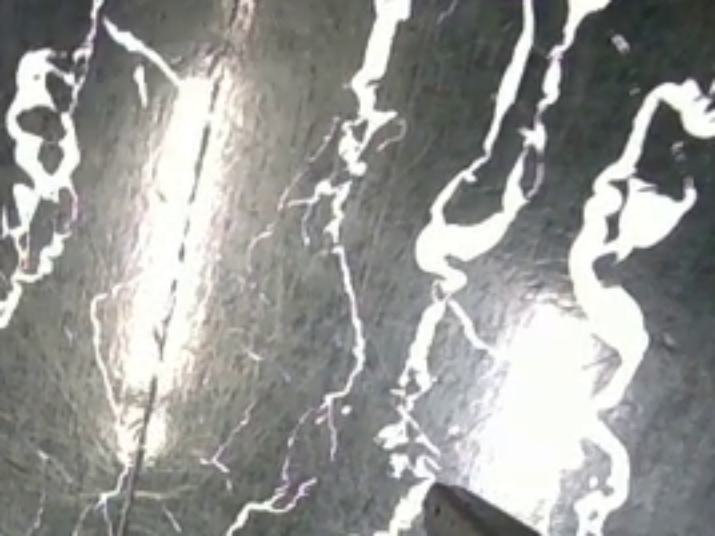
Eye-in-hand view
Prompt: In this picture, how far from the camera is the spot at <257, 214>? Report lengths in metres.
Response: 0.305

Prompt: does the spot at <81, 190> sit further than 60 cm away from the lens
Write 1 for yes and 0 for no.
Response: 0

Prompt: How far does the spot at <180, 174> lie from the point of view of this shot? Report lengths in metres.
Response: 0.307

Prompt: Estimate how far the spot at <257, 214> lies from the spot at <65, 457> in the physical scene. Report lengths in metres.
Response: 0.109

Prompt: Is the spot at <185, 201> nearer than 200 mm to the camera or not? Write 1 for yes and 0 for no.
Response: 0

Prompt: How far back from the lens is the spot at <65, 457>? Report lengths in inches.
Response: 13.3

